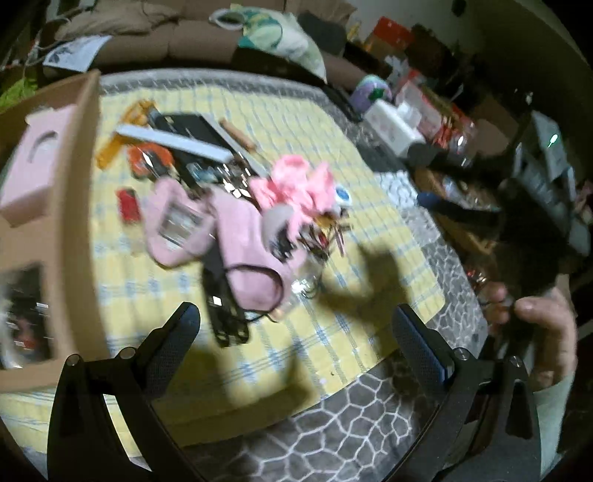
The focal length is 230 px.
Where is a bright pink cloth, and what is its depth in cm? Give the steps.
Position in the image: (311, 196)
Edges: (274, 163), (319, 214)
Span in the image = sqrt((319 - 274)**2 + (214 - 163)**2) = 68 px
Real span ~ 8.0 cm
Distance from the camera = focal length * real span / span in the image = 230 * 8.0 / 68 = 27.1 cm
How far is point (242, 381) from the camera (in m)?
0.171
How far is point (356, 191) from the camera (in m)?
0.386
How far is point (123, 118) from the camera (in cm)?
22.5
